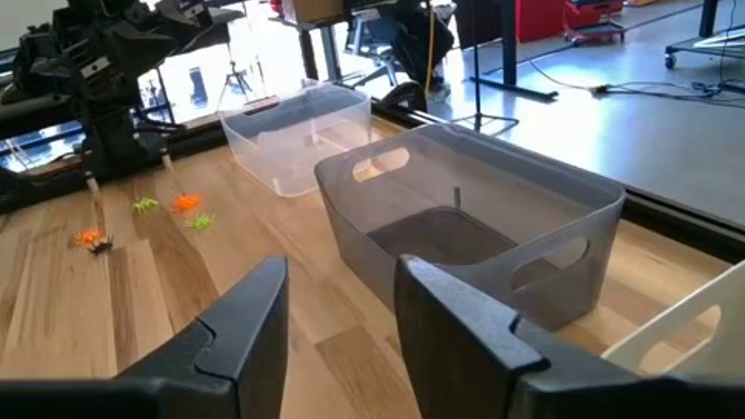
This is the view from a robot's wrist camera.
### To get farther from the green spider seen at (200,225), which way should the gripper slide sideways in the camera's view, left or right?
right

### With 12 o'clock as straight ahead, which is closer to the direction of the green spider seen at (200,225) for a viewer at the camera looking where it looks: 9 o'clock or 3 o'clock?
9 o'clock

